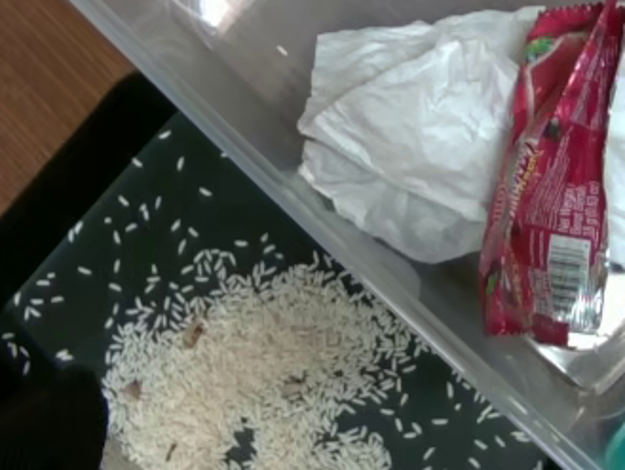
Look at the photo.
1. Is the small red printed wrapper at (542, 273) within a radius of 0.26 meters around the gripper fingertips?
Yes.
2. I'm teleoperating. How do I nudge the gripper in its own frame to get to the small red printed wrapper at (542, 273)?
Right 0.054 meters, down 0.063 meters and forward 0.128 meters.
